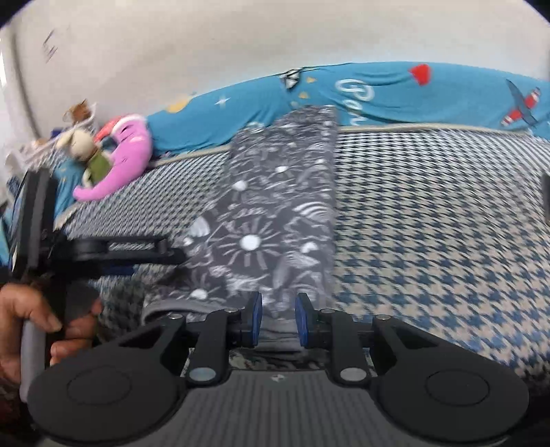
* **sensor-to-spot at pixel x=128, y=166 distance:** 0.629 metres.
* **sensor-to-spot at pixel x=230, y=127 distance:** 0.652 metres.
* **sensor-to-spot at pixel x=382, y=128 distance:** 0.505 metres.
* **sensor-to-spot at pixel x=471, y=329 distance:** 0.173 metres.
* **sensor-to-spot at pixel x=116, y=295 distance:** 0.325 metres.
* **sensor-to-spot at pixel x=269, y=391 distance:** 0.051 metres.
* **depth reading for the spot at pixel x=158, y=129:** 0.736 metres.
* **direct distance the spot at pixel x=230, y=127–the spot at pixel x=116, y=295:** 0.523 metres.
